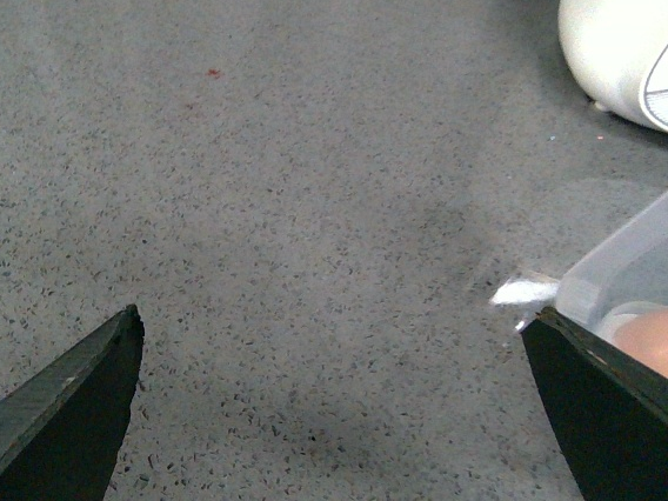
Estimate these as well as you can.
How far away from the viewer does the white appliance sit? -> Around 310 millimeters.
What planar move lines the claw up with the white appliance, no forward motion? -> 208 millimeters to the right and 44 millimeters up.
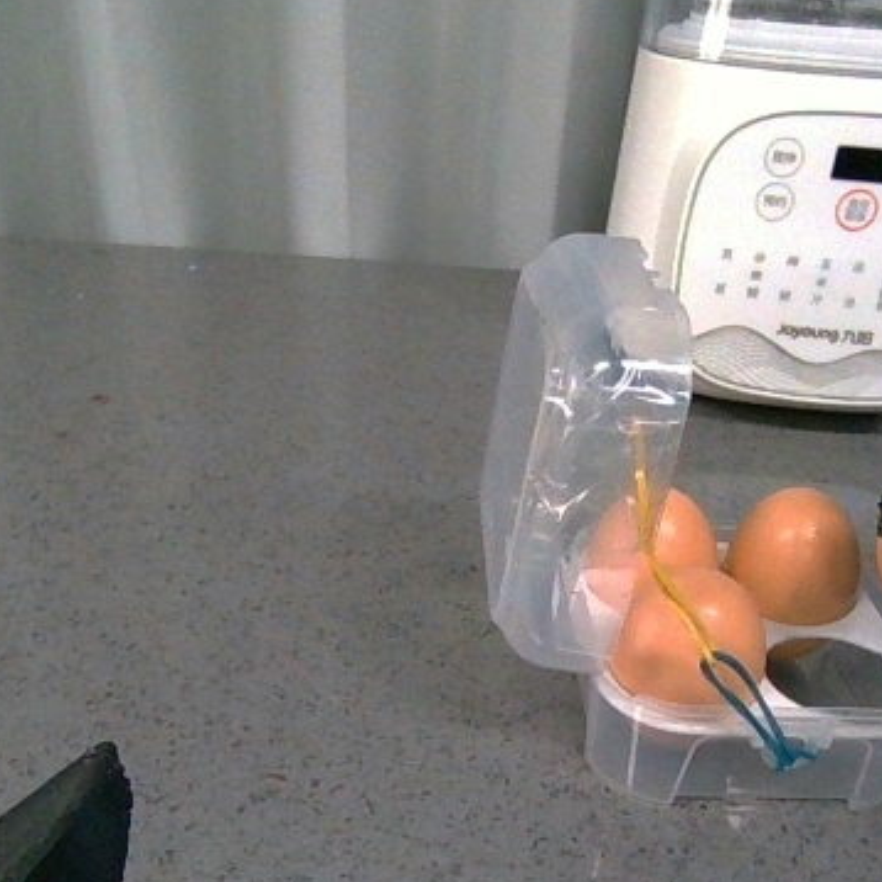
How far away from the viewer does the white appliance sit? -> Around 438 millimeters.
What planar move lines the claw up with the white appliance, no forward motion? -> 171 millimeters to the right and 19 millimeters up.
